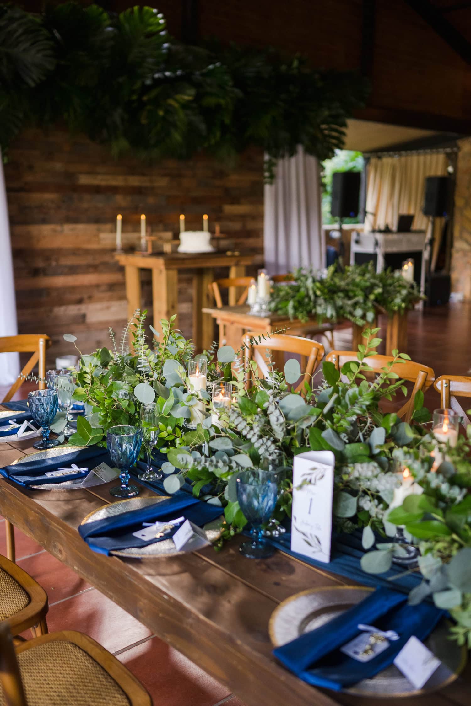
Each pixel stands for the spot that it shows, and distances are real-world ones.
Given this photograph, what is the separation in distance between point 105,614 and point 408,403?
1.21 meters

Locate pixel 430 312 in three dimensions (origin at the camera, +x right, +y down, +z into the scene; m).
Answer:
(2.74, -0.57, 9.02)

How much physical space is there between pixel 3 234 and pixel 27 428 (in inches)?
136

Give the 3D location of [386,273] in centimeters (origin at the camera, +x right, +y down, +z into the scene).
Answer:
(108, -57, 463)

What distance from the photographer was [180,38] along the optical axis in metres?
6.26

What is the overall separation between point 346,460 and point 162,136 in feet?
16.5

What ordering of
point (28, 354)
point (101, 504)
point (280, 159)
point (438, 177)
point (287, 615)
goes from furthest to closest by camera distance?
point (438, 177) > point (280, 159) > point (28, 354) > point (101, 504) > point (287, 615)

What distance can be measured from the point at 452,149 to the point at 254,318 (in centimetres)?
803

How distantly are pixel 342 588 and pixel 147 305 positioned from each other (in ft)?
18.4

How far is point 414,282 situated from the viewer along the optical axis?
477cm

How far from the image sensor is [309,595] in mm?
1035

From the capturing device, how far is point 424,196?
1040cm

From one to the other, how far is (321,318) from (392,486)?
3.00 m

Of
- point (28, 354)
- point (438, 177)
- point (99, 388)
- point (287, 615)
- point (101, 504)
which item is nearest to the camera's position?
point (287, 615)

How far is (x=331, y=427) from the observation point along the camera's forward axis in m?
1.31

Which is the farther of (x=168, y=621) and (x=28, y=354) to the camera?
(x=28, y=354)

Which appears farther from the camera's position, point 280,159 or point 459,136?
point 459,136

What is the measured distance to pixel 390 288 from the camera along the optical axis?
14.7 feet

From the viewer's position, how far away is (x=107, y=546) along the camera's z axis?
3.87 feet

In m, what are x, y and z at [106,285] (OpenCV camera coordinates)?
(-1.21, -0.64, 6.05)

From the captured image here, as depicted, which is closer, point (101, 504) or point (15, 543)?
point (101, 504)

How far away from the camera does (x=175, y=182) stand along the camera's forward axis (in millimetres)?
6438

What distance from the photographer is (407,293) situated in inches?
178
